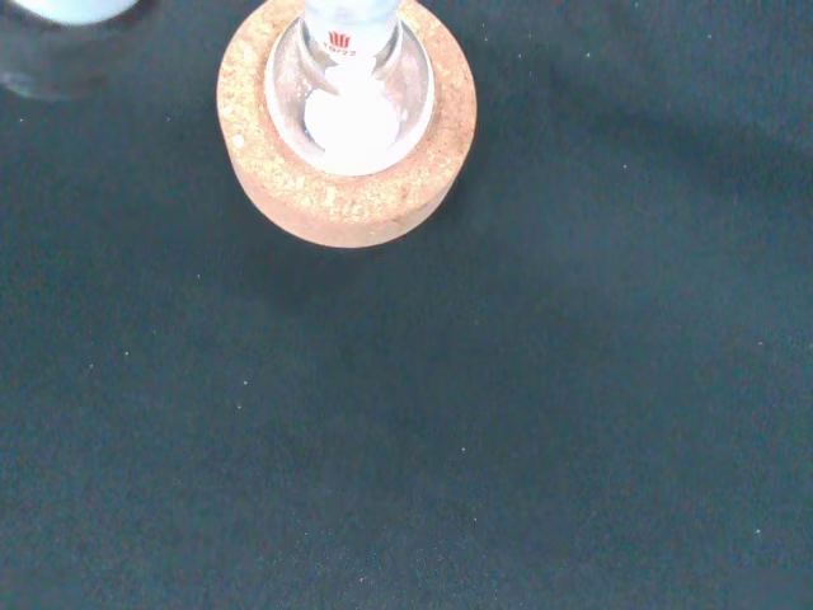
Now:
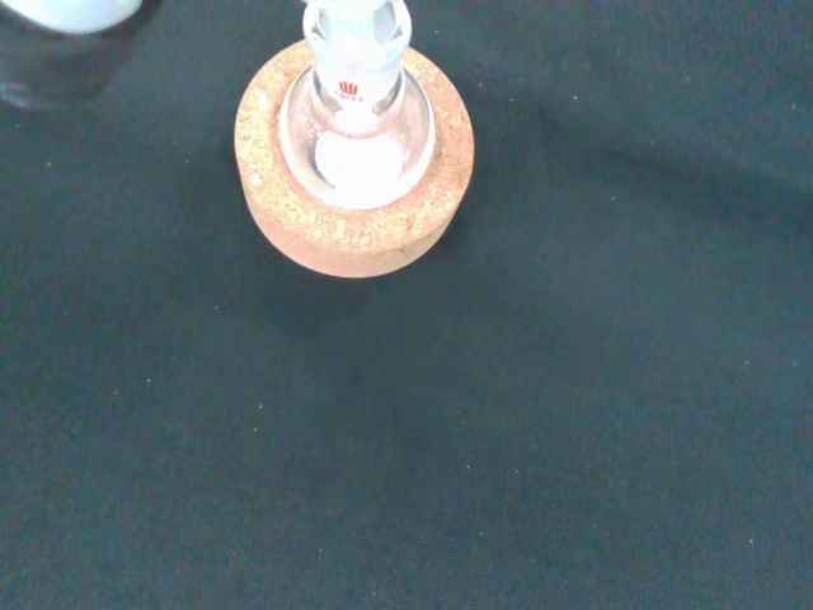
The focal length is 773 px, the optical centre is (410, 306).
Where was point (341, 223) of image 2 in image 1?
[331, 190]
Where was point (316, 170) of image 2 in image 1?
[305, 132]
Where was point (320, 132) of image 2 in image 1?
[309, 90]
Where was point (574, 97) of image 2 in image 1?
[587, 54]
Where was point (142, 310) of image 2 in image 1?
[120, 279]
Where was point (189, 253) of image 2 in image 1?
[171, 218]
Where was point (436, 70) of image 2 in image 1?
[437, 23]
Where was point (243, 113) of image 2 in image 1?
[226, 68]
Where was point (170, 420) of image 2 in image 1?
[149, 395]
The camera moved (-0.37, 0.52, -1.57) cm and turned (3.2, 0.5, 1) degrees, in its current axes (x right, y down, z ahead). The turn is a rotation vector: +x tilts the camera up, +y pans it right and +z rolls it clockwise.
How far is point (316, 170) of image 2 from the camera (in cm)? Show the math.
Same point in image 1: (305, 132)
Lens distortion: small
Corrected for the turn = (305, 132) rotated by (-3.2, -0.5, -1) degrees = (297, 179)
Shift in x = 297 − 316 = -19 px
Pixels from centre = 297 − 410 = -113 px
Depth = (focal length × move right − pixels from centre × move ahead) / shift = (773 × (-0.37) − (-113) × (-1.57)) / (-19) = (-286.01 − 177.41) / (-19) = -463.42 / (-19) = 24.4 cm
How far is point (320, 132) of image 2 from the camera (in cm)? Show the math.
Same point in image 1: (309, 90)
Lens distortion: small
Corrected for the turn = (309, 90) rotated by (-3.2, -0.5, -1) degrees = (300, 137)
Shift in x = 300 − 320 = -20 px
Pixels from centre = 300 − 410 = -110 px
Depth = (focal length × move right − pixels from centre × move ahead) / shift = (773 × (-0.37) − (-110) × (-1.57)) / (-20) = (-286.01 − 172.7) / (-20) = -458.71 / (-20) = 22.9 cm
